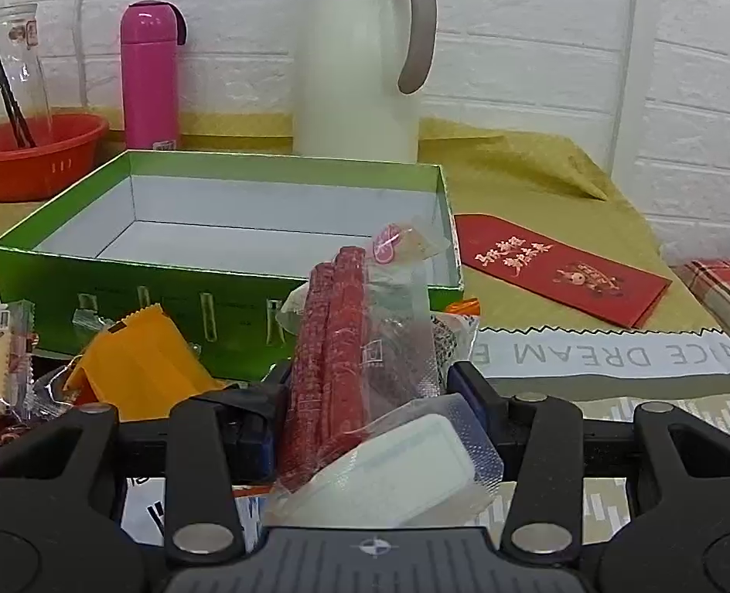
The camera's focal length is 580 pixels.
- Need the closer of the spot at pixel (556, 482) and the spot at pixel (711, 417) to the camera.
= spot at pixel (556, 482)
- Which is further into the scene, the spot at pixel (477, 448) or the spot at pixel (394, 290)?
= spot at pixel (394, 290)
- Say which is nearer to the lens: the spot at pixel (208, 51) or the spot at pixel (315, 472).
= spot at pixel (315, 472)
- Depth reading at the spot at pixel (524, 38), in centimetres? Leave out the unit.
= 59.4
